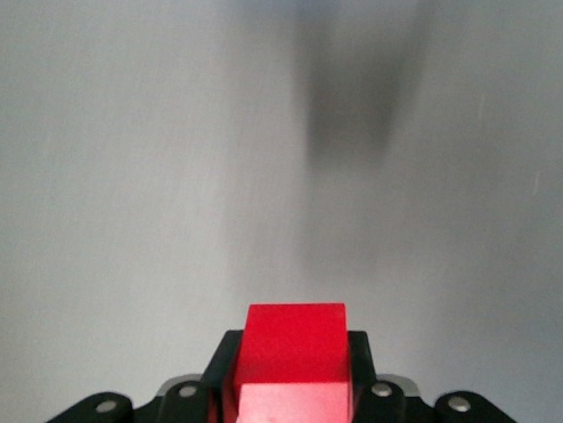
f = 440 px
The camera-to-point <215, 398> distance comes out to 12.7 centimetres.
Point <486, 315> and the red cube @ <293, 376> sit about 20.0 centimetres from each other.
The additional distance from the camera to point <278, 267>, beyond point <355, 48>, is 7.1 centimetres.
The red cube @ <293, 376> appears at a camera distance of 13.1 centimetres.
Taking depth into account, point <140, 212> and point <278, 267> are 8.2 centimetres apart.
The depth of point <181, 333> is 29.1 centimetres.
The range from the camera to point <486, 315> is 28.1 centimetres.
